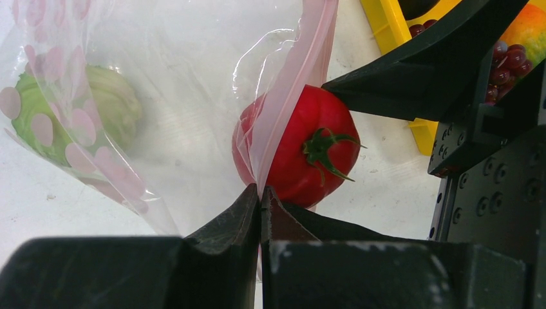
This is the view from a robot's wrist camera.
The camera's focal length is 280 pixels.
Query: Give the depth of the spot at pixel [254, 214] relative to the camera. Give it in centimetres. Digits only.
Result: 10.7
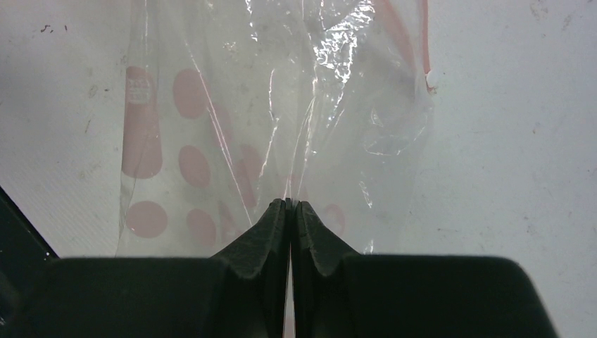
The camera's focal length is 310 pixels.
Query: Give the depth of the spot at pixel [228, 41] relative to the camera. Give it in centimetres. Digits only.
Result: 25.7
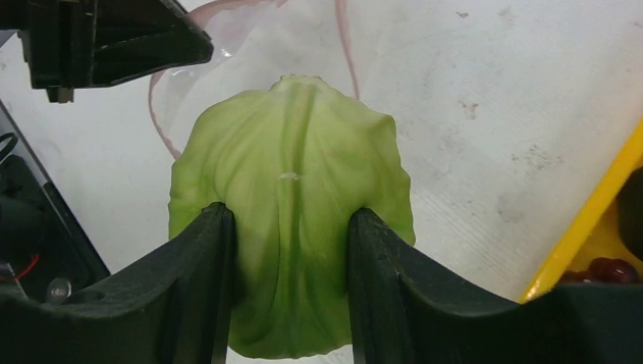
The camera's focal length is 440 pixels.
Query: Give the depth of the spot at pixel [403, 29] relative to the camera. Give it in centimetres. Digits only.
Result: 42.5
